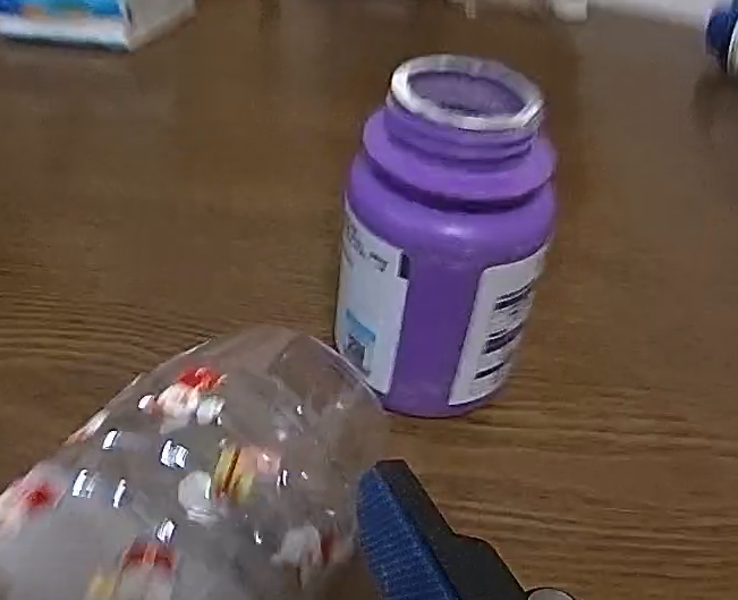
estimated depth of the surface at <398, 239>: 19 centimetres.
the surface at <110, 393> range from camera: 23 centimetres.
true distance the surface at <90, 268> to the surface at <177, 597>: 20 centimetres.
the surface at <340, 172> depth from viewpoint: 35 centimetres.
the surface at <720, 248> depth (from camera): 33 centimetres.
the surface at <90, 268> vs the surface at <177, 597> nearer: The surface at <177, 597>.
